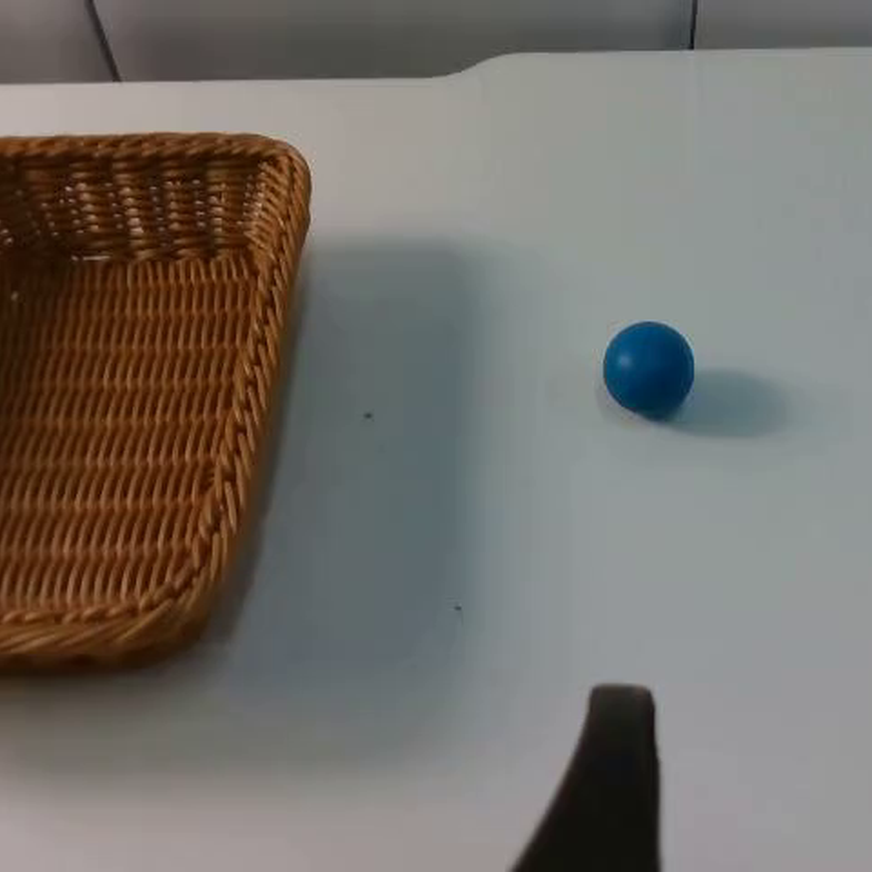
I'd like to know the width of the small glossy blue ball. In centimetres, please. 4.3 cm, roughly.
